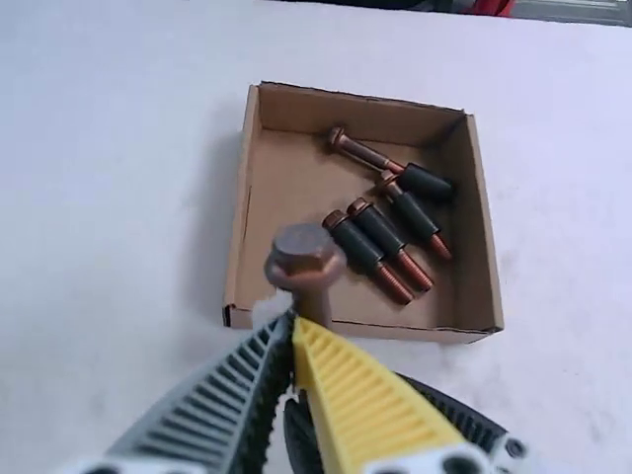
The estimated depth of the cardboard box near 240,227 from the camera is 10.2 inches.
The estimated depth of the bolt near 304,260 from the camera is 4.3 inches.
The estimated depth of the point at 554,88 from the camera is 14.3 inches.
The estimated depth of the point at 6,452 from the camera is 9.0 inches.
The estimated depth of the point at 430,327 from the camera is 10.9 inches.
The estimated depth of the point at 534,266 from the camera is 11.6 inches.
